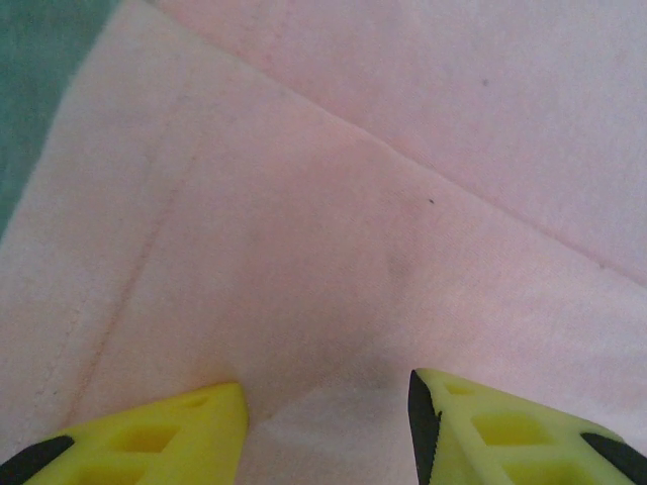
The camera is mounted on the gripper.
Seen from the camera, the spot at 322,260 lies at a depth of 93 mm.
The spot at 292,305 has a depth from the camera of 93 mm.
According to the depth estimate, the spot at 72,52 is 75 mm from the camera.
